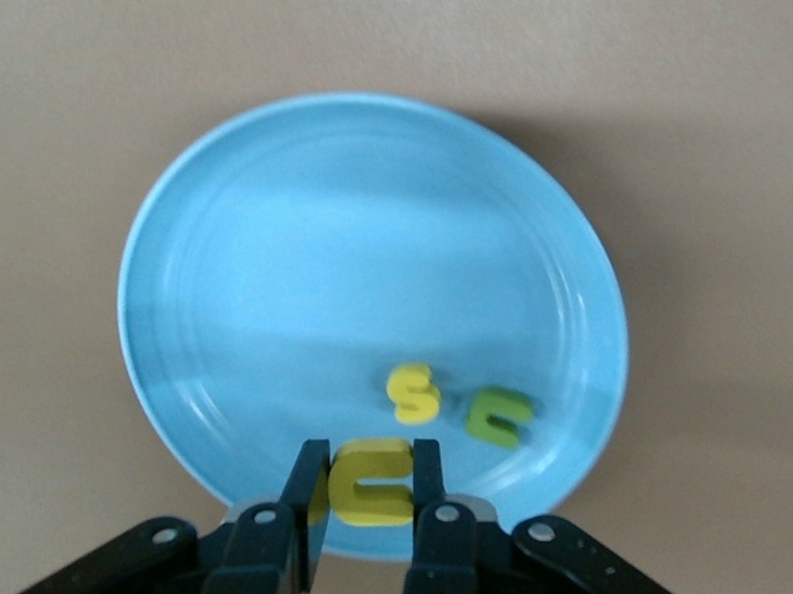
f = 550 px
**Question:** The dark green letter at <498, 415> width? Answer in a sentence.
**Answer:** The true width of the dark green letter at <498, 415> is 25 mm.

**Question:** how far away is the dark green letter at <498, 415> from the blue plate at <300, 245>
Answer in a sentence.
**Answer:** The blue plate at <300, 245> and the dark green letter at <498, 415> sit about 109 mm from each other.

